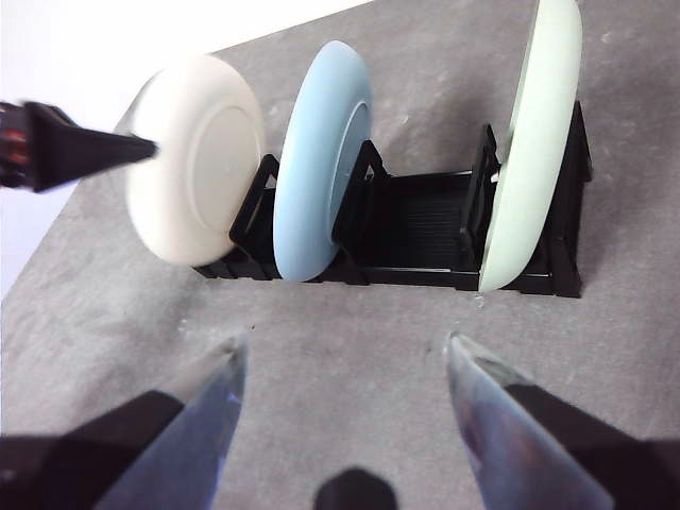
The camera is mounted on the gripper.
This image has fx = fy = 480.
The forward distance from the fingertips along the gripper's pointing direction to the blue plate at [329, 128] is 21 cm.
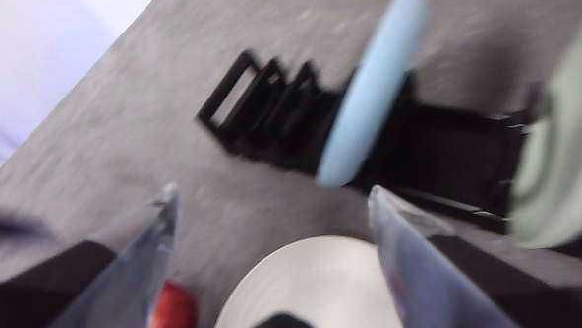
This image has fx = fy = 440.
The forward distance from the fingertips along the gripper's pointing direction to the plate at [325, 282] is 21 cm.
